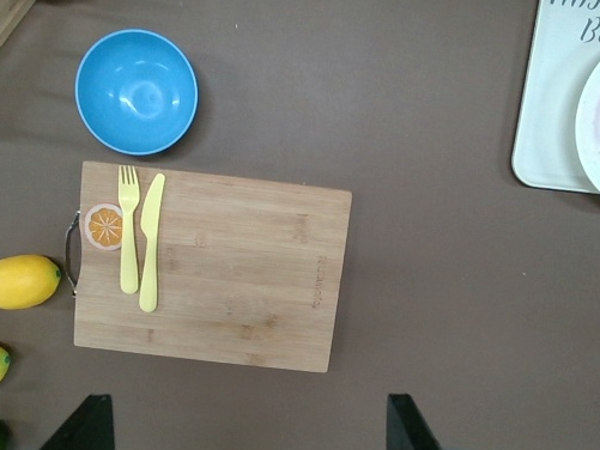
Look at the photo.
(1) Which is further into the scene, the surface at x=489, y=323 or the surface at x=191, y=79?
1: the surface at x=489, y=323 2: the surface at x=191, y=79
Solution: 1
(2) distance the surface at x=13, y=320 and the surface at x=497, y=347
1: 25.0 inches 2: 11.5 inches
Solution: 1
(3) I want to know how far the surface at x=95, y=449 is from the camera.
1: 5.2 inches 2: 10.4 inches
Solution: 1
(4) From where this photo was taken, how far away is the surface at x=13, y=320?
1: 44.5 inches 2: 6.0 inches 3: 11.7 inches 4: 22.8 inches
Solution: 4
